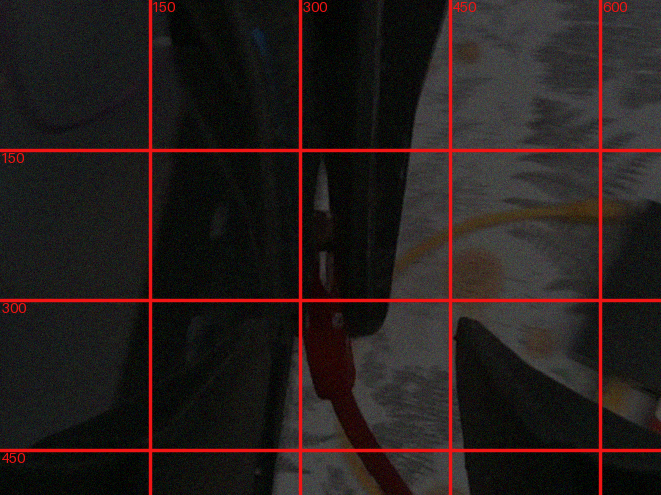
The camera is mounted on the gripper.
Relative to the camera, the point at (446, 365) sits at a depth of 354 mm.
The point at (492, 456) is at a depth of 95 mm.
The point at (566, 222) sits 360 mm from the camera.
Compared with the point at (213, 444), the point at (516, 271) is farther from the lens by 270 mm.
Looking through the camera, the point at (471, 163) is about 397 mm away.
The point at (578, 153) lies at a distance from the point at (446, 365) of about 163 mm.
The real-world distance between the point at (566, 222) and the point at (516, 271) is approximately 44 mm.
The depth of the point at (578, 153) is 374 mm.
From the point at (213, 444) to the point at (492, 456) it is 45 mm.
